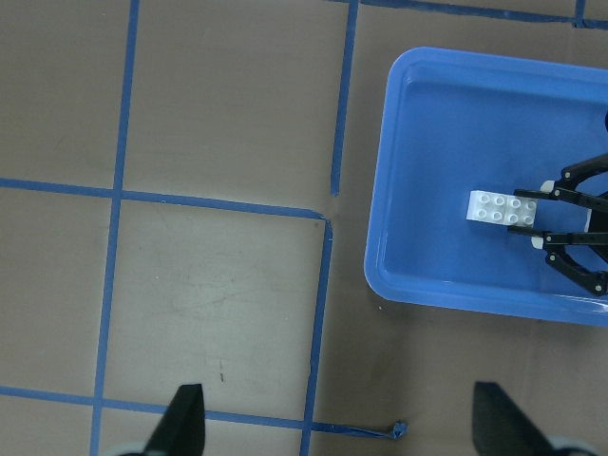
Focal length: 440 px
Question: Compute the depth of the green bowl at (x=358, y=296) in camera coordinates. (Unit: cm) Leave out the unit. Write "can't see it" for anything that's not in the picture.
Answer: can't see it

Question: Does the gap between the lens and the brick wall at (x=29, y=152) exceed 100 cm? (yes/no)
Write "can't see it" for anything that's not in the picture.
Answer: can't see it

